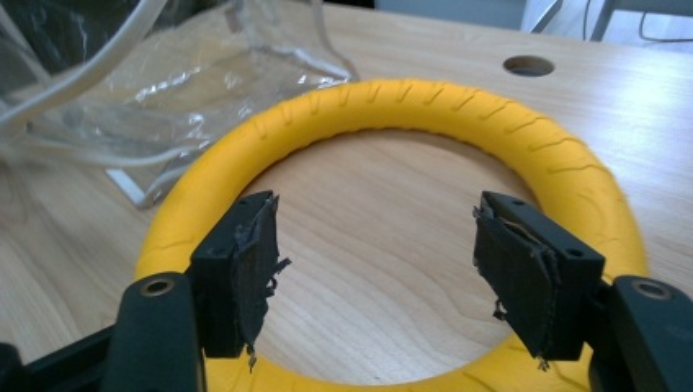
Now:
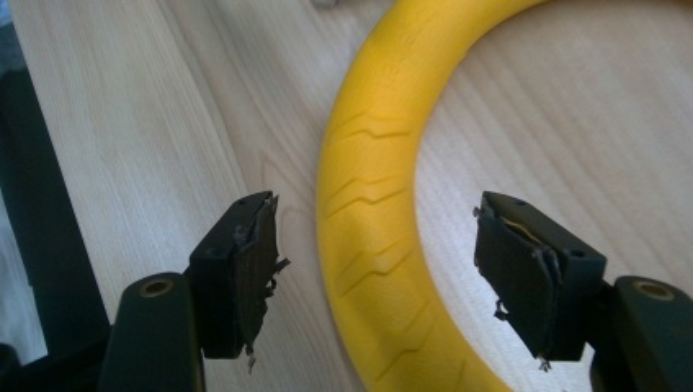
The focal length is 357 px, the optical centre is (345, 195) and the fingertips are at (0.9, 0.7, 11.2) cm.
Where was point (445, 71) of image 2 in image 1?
[223, 204]
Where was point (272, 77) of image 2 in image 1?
[109, 261]
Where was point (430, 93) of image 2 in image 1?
[211, 217]
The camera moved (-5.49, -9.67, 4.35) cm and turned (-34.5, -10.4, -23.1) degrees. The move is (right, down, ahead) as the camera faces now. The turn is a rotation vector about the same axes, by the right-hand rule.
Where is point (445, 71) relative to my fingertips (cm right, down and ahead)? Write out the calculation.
Same point in image 1: (223, 204)
Lens distortion: small
Corrected for the turn = (223, 204) rotated by (34.5, 10.4, 23.1) degrees = (329, -75)
Shift in y = -75 − 71 = -146 px
Pixels from centre = -75 − 195 = -270 px
Depth = (focal length × move down − pixels from centre × move ahead) / shift = (357 × (-9.67) − (-270) × 4.35) / (-146) = (-3452.19 − (-1174.5)) / (-146) = -2277.69 / (-146) = 15.6 cm
Right of the camera = (x − centre x) × depth / focal length = (445 − 345) × 15.6 / 357 = 4.4 cm
Down from the camera = (y − centre y) × depth / focal length = (71 − 195) × 15.6 / 357 = -5.4 cm
From the fingertips = (right, down, depth) − fingertips = (4.4, -5.4, 15.6) − (0.9, 0.7, 11.2) = (3.5, -6.1, 4.4) cm
If I closed now, would that point be between the fingertips? no
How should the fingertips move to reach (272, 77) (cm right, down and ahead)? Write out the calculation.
Same point in image 1: (109, 261)
Lens distortion: small
Corrected for the turn = (109, 261) rotated by (34.5, 10.4, 23.1) degrees = (204, -49)
Shift in y = -49 − 77 = -126 px
Pixels from centre = -49 − 195 = -244 px
Depth = (focal length × move down − pixels from centre × move ahead) / shift = (357 × (-9.67) − (-244) × 4.35) / (-126) = (-3452.19 − (-1061.4)) / (-126) = -2390.79 / (-126) = 19.0 cm
Right of the camera = (x − centre x) × depth / focal length = (272 − 345) × 19.0 / 357 = -3.9 cm
Down from the camera = (y − centre y) × depth / focal length = (77 − 195) × 19.0 / 357 = -6.3 cm
From the fingertips = (right, down, depth) − fingertips = (-3.9, -6.3, 19.0) − (0.9, 0.7, 11.2) = (-4.8, -7.0, 7.8) cm
If I closed now, would that point be between the fingertips? no
